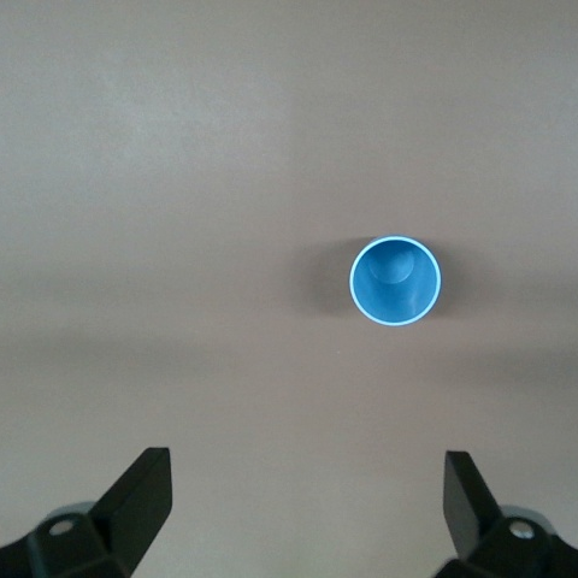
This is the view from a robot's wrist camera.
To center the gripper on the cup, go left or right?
right
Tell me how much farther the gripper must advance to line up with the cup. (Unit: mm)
344 millimetres
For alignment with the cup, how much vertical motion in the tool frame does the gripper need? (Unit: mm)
up 41 millimetres
